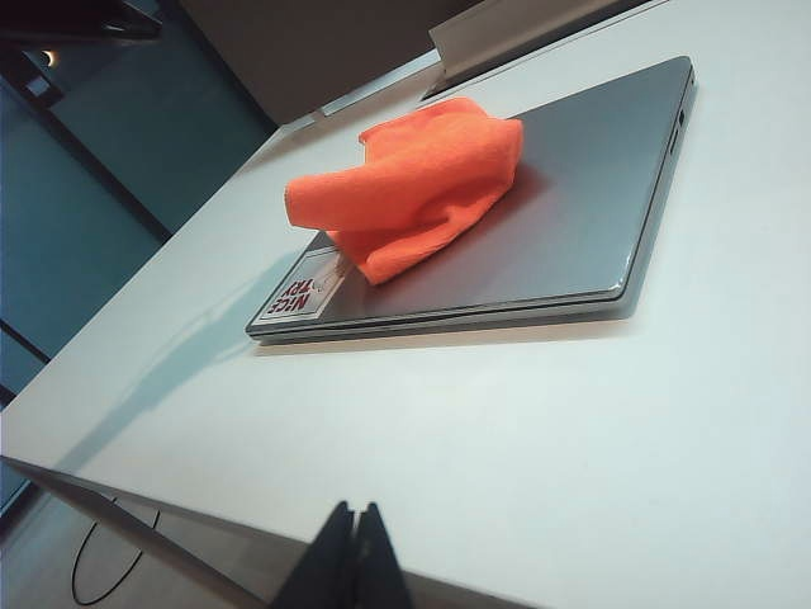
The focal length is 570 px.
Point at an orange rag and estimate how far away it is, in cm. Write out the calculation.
Pixel: (440, 164)
Endpoints: (332, 238), (507, 119)
Span in the image = sqrt((507 - 332)^2 + (238 - 119)^2) = 212 px
Real span ≈ 15.1 cm
Depth = focal length * real span / span in the image = 570 * 15.1 / 212 = 40.6 cm
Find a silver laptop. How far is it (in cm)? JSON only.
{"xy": [559, 253], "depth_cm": 31.3}
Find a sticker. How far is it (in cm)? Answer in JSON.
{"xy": [302, 297], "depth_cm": 45.7}
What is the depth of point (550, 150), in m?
0.406
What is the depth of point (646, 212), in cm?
30.1
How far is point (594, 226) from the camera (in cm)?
31.3
